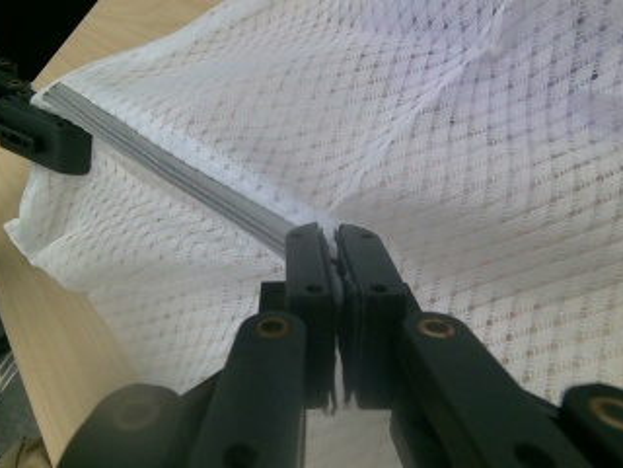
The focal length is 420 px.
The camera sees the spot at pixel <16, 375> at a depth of 124.1 centimetres.
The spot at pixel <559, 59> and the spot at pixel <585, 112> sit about 2.1 centimetres from each other.
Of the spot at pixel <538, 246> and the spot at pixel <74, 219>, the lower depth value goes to the spot at pixel <538, 246>.
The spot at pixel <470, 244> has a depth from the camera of 15.1 centimetres.
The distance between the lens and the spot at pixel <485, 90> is 16.3 centimetres.
